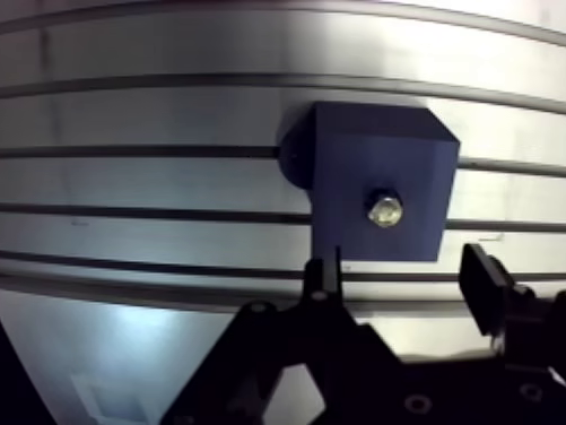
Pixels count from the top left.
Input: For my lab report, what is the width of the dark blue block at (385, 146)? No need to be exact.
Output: 7cm
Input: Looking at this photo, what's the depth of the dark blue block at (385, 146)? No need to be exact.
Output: 21cm
